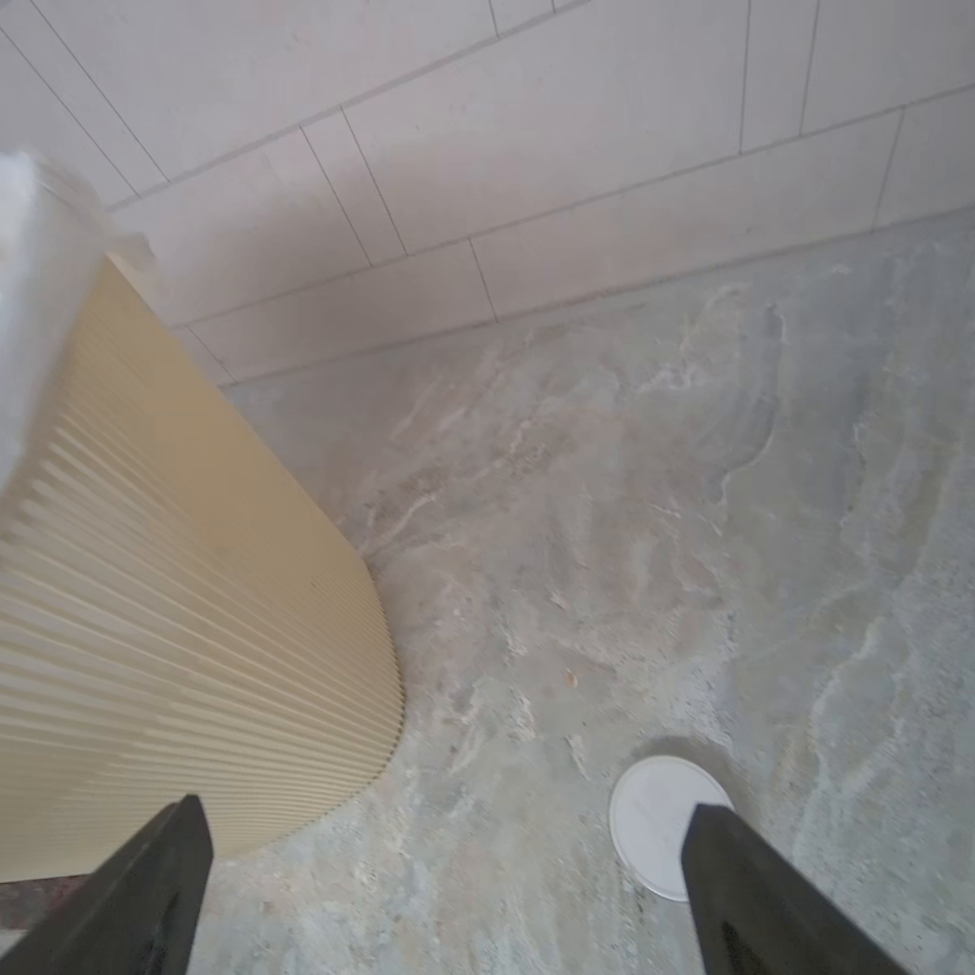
Input: What's the approach-axis offset to the lid from the fingertips?
Output: 14.0 centimeters
Input: Looking at the image, how far left or right of the fingertips is the lid?
Output: right: 11.6 centimeters
